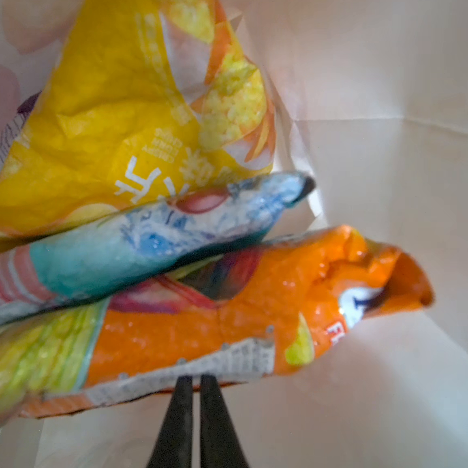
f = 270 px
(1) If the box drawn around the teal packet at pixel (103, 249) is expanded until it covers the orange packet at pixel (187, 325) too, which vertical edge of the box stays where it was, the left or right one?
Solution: left
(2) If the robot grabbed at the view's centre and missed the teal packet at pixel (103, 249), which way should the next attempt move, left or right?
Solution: left
